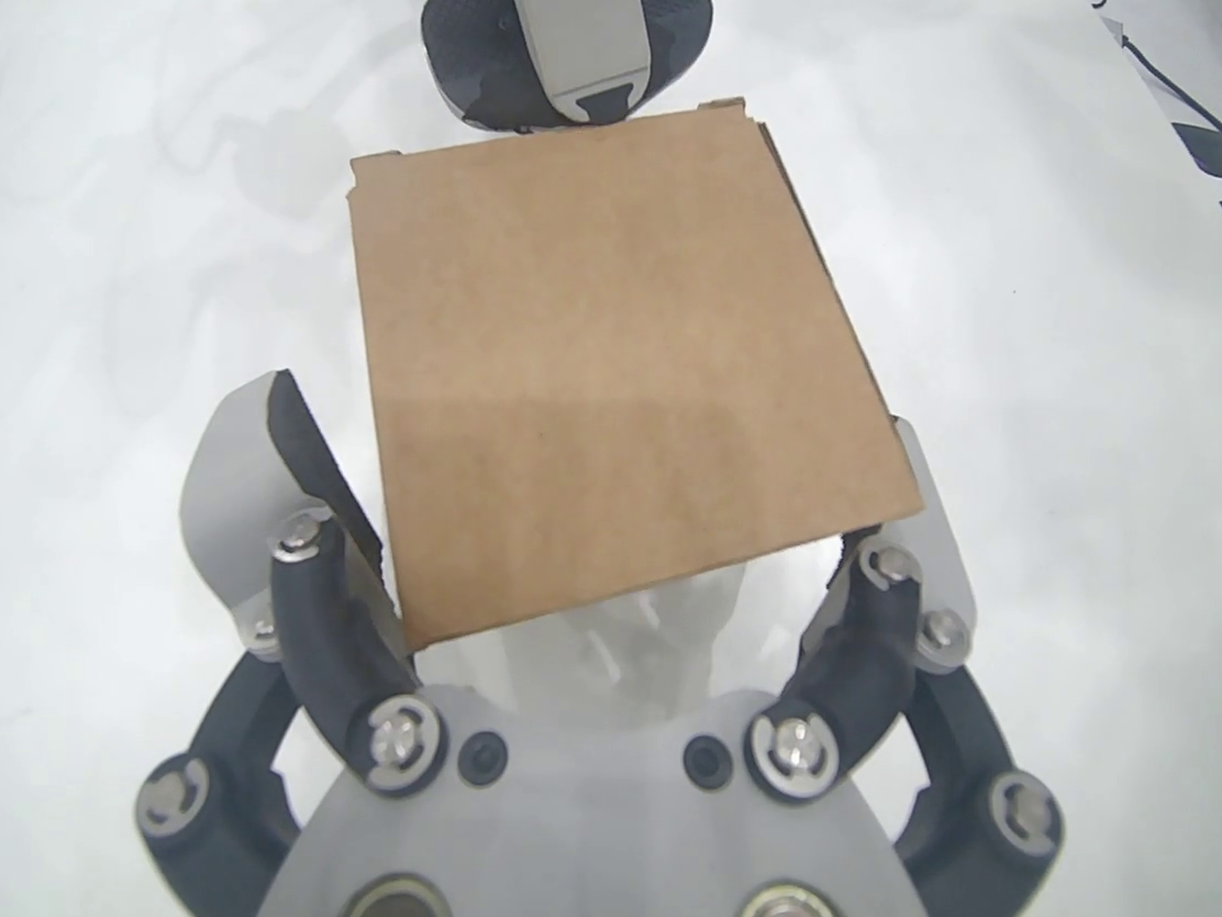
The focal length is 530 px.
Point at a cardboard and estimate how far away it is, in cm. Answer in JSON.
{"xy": [621, 382], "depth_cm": 8.6}
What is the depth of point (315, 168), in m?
0.196
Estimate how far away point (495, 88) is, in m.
0.117
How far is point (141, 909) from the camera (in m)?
0.119
